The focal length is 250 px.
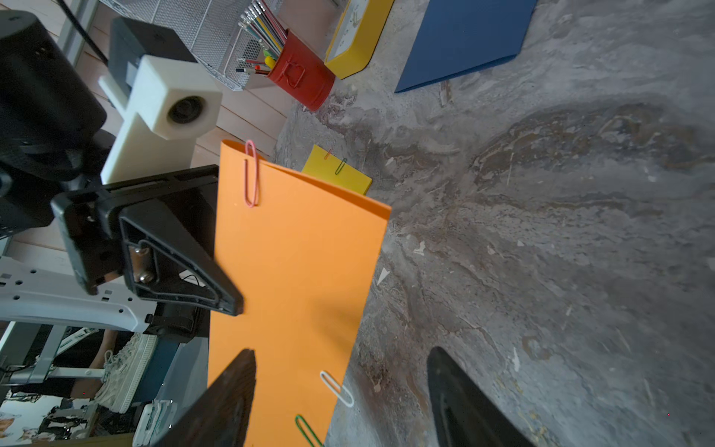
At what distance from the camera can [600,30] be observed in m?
0.18

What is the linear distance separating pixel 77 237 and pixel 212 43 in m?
0.57

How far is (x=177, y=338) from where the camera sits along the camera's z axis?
424 mm

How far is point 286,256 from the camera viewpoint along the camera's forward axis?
0.391 ft

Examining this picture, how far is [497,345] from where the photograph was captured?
16.9 centimetres

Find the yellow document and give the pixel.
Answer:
(337,176)

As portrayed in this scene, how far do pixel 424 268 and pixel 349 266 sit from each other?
0.483ft

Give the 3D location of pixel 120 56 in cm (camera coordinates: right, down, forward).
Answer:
(-11.7, -8.0, 13.1)

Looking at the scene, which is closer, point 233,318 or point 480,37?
point 233,318

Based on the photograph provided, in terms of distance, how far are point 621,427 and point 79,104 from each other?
1.143ft

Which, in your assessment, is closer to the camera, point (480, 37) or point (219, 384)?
point (219, 384)

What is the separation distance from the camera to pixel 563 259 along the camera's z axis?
6.19 inches

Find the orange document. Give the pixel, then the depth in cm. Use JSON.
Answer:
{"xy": [294, 270], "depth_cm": 11.9}

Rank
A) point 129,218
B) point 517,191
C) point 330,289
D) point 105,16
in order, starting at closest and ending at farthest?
1. point 330,289
2. point 129,218
3. point 517,191
4. point 105,16

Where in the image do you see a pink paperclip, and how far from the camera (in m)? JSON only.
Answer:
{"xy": [252, 176], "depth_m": 0.116}

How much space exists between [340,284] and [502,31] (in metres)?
0.29

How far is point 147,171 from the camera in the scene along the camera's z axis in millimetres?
156

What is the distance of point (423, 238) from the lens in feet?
0.79

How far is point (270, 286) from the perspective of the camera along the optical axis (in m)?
0.13

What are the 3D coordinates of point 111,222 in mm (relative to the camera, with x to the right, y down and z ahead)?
(-129, 1, 139)

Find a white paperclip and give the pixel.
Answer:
(337, 388)
